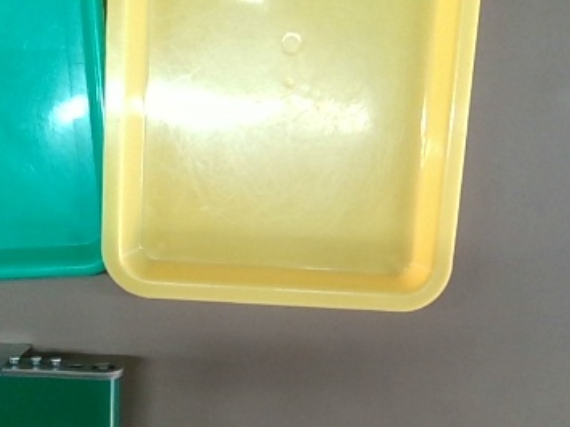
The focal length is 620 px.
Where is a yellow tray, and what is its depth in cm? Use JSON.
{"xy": [291, 18], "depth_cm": 46.6}
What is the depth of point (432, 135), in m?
0.477
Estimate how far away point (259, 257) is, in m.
0.495
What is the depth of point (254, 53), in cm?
46.9
